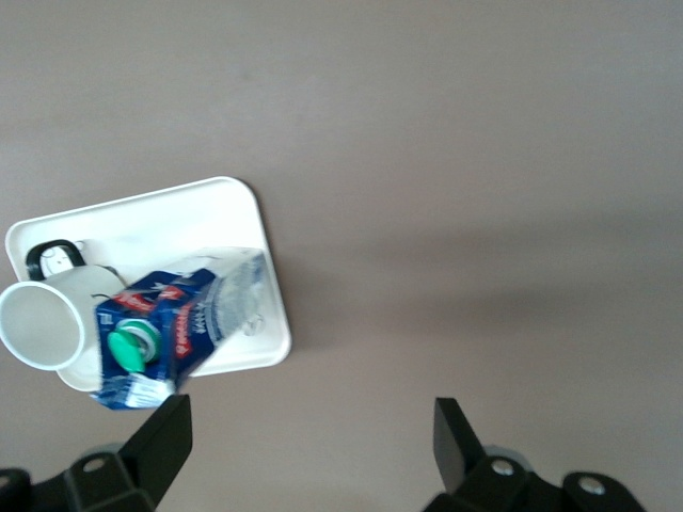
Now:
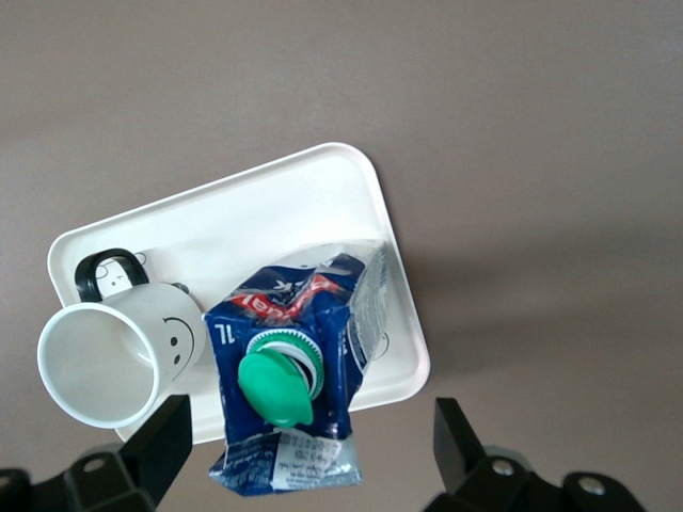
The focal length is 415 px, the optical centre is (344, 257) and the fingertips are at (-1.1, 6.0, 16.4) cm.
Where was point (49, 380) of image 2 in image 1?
[5, 335]
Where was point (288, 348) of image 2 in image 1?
[136, 330]
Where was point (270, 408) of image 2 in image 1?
[124, 361]
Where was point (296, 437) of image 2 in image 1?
[141, 379]
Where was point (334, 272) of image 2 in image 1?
[184, 283]
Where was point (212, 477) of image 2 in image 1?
[93, 398]
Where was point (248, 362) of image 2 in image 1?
[111, 336]
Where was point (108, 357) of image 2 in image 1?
[49, 321]
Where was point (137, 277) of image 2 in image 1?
[76, 260]
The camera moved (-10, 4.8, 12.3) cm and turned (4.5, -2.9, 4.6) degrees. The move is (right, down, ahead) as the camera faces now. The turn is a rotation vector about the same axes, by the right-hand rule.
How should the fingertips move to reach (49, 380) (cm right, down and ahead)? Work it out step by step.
In image 1: (5, 335)
Lens distortion: small
Without the rotation = (5, 335) rotated by (-4.5, 2.9, -4.6) degrees = (41, 391)
Shift in y = 391 - 380 = 11 px
Pixels from centre = 391 - 257 = 134 px
Depth = (focal length × move down - pixels from centre × move ahead) / shift = (415 × 4.8 - 134 × 12.3) / 11 = (1992 - 1648.2) / 11 = 343.8 / 11 = 31.3 cm
Right of the camera ≈ -22.6 cm
Down from the camera ≈ 9.4 cm
From the fingertips = (right, down, depth) - fingertips = (-22.6, 9.4, 31.3) - (-1.1, 6.0, 16.4) = (-21.5, 3.4, 14.9) cm
Between the fingers? no
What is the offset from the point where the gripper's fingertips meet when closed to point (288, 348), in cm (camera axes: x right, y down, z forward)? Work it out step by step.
In image 1: (136, 330)
Lens distortion: small
Without the rotation = (136, 330) rotated by (-4.5, 2.9, -4.6) degrees = (166, 378)
Shift in x = 166 - 288 = -122 px
Pixels from centre = 166 - 344 = -178 px
Depth = (focal length × move right - pixels from centre × move ahead) / shift = (415 × (-10) - (-178) × 12.3) / (-122) = (-4150 - (-2189.4)) / (-122) = -1960.6 / (-122) = 16.1 cm
Right of the camera = (x - centre x) × depth / focal length = (288 - 344) × 16.1 / 415 = -2.2 cm
Down from the camera = (y - centre y) × depth / focal length = (348 - 257) × 16.1 / 415 = 3.5 cm
From the fingertips = (right, down, depth) - fingertips = (-2.2, 3.5, 16.1) - (-1.1, 6.0, 16.4) = (-1.1, -2.5, -0.3) cm
Between the fingers? no
